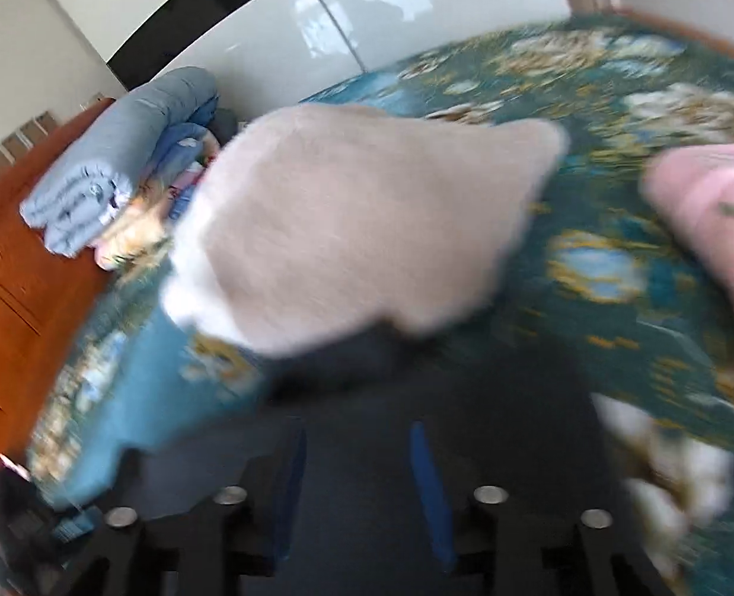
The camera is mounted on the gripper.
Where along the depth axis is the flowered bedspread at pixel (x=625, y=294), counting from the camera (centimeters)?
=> 22.3
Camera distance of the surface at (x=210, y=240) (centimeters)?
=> 25.9
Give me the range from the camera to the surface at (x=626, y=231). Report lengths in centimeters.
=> 25.6
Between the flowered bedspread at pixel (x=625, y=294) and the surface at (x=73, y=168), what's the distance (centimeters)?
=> 108.0
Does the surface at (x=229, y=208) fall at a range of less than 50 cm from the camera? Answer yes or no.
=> Yes.
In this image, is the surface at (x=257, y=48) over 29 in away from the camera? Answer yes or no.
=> Yes.
